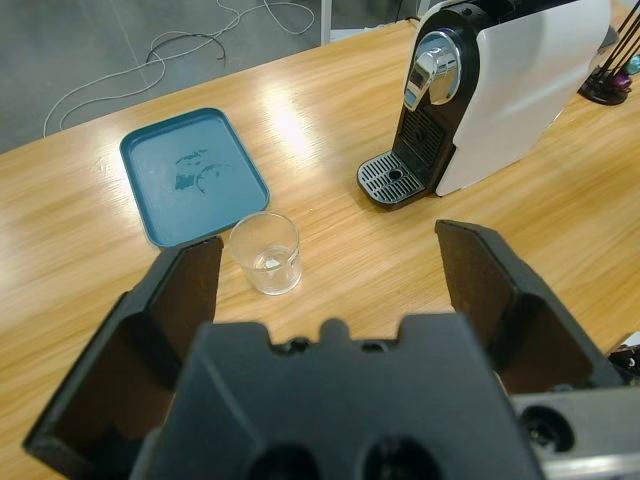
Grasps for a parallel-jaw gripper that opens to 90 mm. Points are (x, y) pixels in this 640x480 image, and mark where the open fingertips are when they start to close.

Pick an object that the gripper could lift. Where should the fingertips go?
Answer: [[230, 262], [302, 238]]

